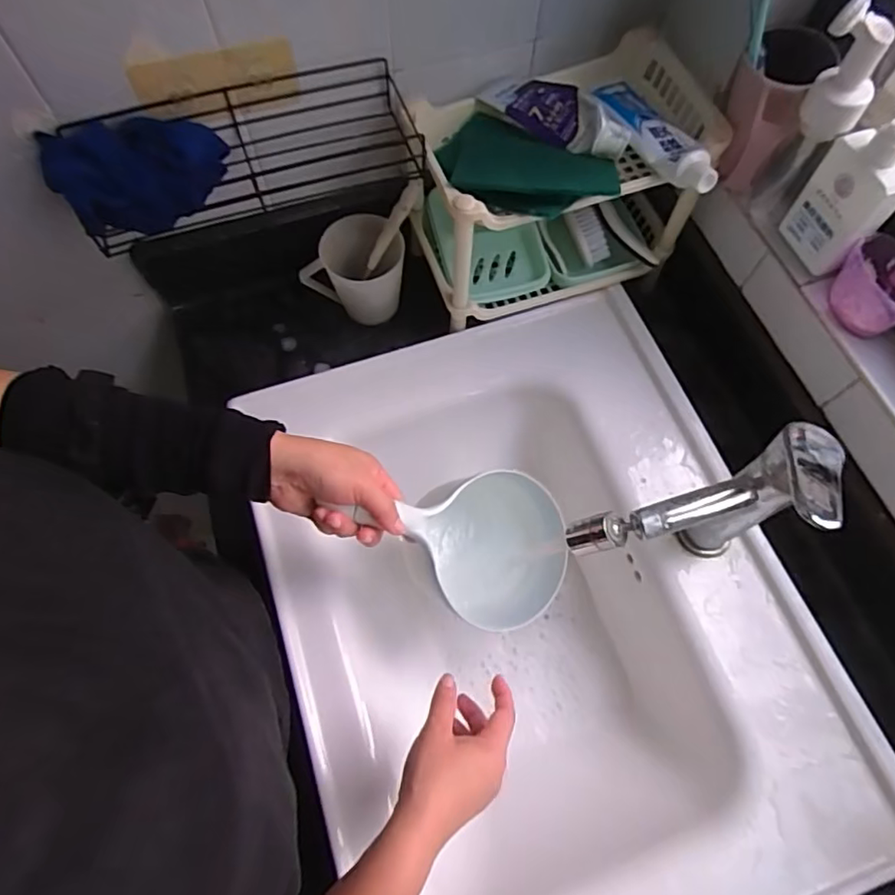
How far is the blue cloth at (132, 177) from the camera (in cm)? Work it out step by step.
Edges: (41, 173), (230, 151)
Real size ≈ 16.6 cm
Size in the image = √((230 - 41)² + (173 - 151)²) = 190 px
Focal length ≈ 580 px
Depth = focal length × real size / size in the image = 580 × 16.6 / 190 = 50.7 cm
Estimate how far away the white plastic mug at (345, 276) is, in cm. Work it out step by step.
Edges: (320, 238), (400, 296)
Real size ≈ 11.0 cm
Size in the image = √((400 - 320)² + (296 - 238)²) = 99 px
Depth = focal length × real size / size in the image = 580 × 11.0 / 99 = 64.4 cm
